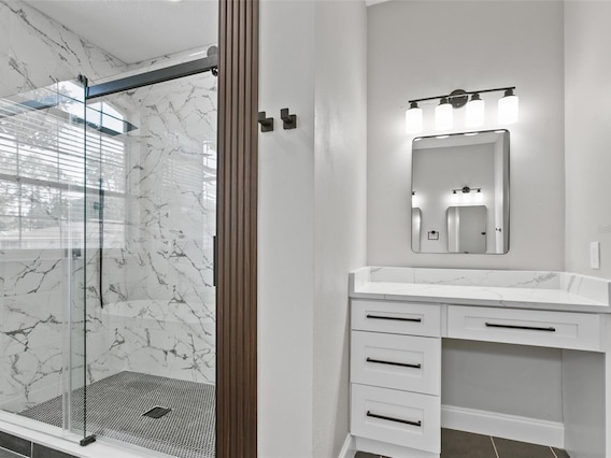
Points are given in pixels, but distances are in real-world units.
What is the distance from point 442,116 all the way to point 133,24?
209 cm

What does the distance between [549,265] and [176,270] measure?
2142mm

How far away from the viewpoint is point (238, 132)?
1.57m

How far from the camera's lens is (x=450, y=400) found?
7.80ft

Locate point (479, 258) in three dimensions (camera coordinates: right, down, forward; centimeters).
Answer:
(106, 18, 241)

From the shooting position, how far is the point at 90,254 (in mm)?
2047

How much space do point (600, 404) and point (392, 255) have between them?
48.7 inches

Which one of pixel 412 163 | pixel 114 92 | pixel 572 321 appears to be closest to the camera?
pixel 572 321

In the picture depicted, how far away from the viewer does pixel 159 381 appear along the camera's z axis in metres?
2.19

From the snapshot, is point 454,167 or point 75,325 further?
point 454,167

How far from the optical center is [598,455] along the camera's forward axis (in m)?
1.72

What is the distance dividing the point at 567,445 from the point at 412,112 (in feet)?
6.64

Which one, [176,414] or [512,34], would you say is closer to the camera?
[176,414]

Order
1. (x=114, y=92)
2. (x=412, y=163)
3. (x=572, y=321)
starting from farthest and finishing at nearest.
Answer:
(x=412, y=163)
(x=114, y=92)
(x=572, y=321)

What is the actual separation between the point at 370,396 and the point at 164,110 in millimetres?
1892

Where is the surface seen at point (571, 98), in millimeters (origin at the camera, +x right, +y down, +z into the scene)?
(1422, -699, 2138)

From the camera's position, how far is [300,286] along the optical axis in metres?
1.48

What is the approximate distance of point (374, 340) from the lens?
77.6 inches

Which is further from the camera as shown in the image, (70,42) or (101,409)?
(70,42)

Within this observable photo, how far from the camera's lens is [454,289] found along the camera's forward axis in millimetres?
2168

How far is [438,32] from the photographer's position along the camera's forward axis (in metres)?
2.48

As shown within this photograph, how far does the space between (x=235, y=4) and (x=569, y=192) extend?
195cm

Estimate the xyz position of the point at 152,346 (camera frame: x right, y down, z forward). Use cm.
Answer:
(-92, 70, 229)
